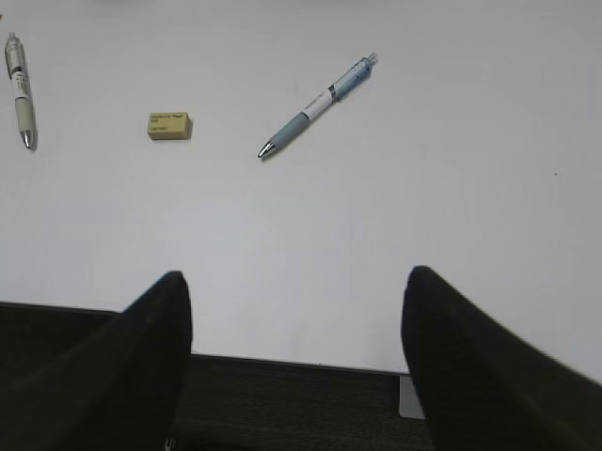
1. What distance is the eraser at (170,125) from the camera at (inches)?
15.2 in
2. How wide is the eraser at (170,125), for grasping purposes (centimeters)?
2.3 cm
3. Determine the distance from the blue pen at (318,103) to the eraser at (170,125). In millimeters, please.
125 mm
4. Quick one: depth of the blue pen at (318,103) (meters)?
0.389 m
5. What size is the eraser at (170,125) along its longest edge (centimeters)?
3.6 cm
